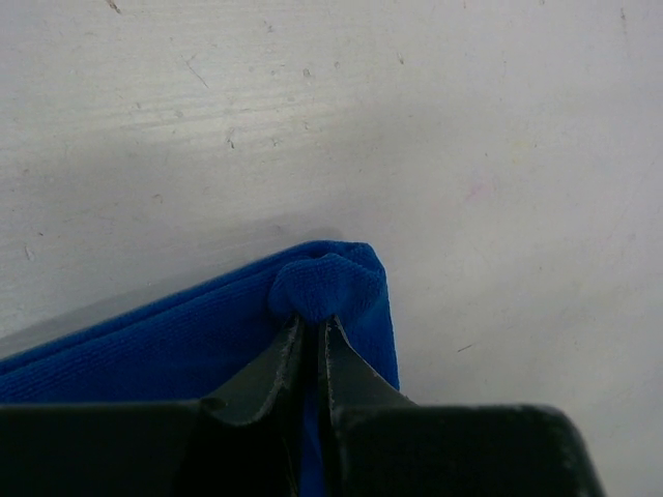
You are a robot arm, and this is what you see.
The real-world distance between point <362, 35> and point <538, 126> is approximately 111 mm.
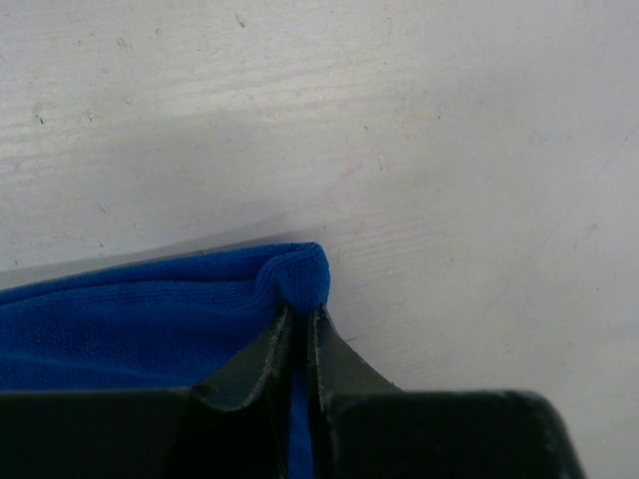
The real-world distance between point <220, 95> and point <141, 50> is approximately 31 mm.
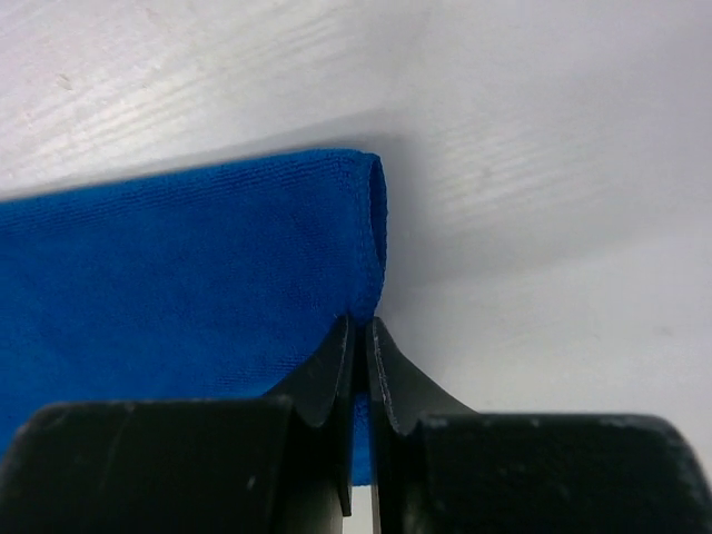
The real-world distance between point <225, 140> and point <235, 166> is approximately 9 mm.
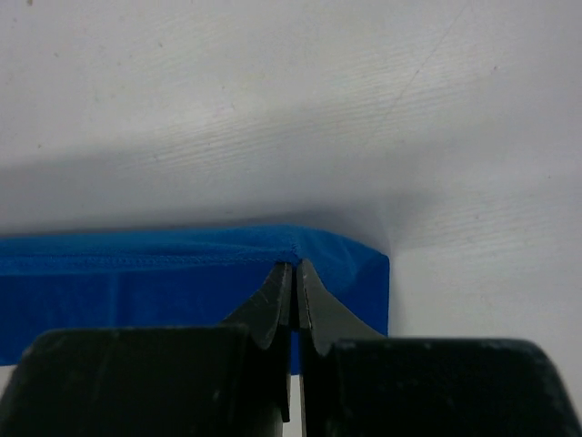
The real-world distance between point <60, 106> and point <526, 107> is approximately 384 mm.
